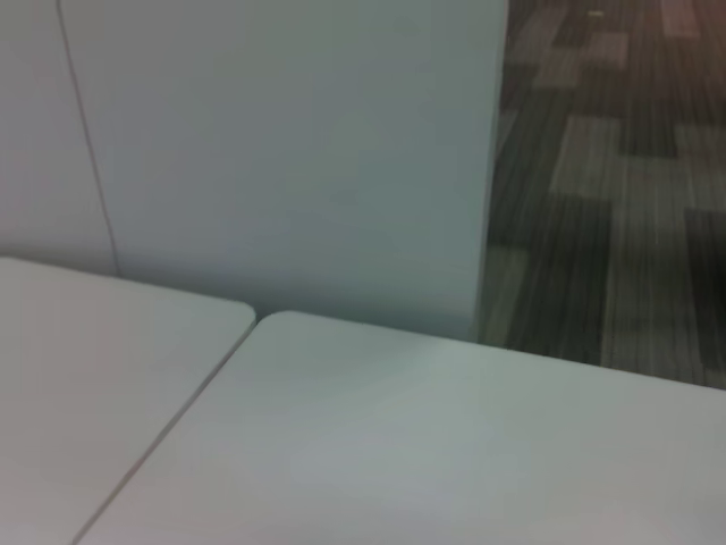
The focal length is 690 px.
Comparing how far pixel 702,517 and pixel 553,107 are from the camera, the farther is pixel 553,107.
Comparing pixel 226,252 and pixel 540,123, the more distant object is pixel 540,123.
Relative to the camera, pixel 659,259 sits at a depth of 202 cm.
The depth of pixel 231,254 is 70 cm.
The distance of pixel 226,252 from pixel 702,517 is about 47 cm.
